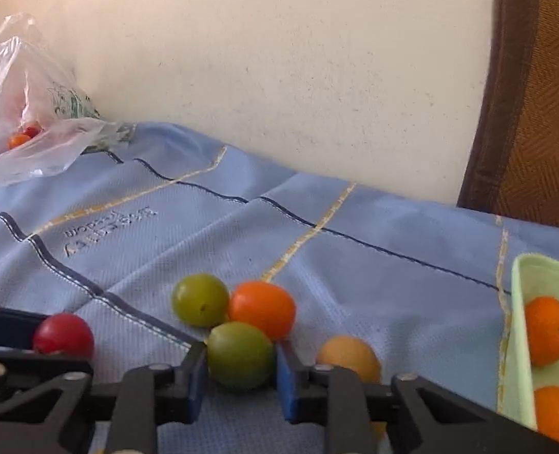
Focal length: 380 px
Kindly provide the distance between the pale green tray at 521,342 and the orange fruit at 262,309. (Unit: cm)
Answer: Around 11.5 centimeters.
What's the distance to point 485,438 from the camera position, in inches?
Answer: I'd say 2.2 inches.
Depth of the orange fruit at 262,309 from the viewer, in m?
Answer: Maybe 0.172 meters.
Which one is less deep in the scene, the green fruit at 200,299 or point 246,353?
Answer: Point 246,353.
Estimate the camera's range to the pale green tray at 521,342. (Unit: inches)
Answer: 4.8 inches.
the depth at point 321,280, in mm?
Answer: About 232 millimeters from the camera.
